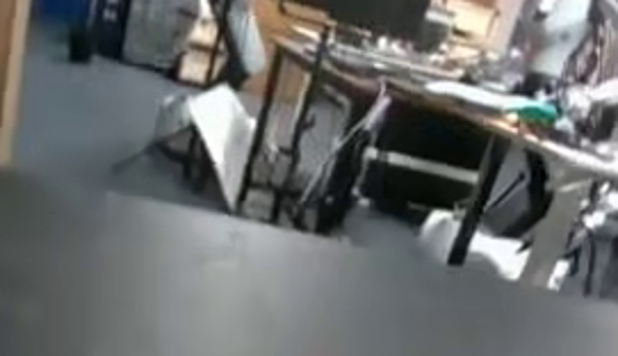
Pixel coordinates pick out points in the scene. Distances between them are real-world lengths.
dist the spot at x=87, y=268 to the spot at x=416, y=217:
3.7 m.
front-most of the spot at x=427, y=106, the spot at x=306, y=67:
The spot at x=427, y=106.
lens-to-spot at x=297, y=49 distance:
3.0 m.
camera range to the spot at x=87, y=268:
0.4 m.
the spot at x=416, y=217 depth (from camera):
4.1 m.
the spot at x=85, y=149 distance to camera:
3.6 m.
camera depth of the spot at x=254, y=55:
4.0 m.
